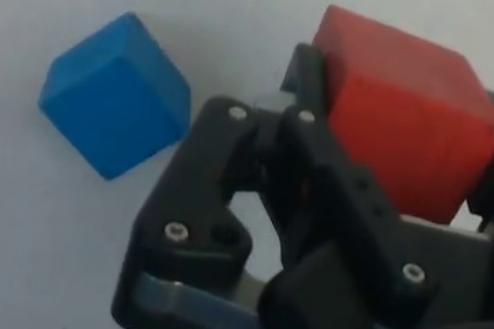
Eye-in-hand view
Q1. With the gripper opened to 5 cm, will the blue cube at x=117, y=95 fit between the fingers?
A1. Nope

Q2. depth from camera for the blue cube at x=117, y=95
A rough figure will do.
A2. 37 cm

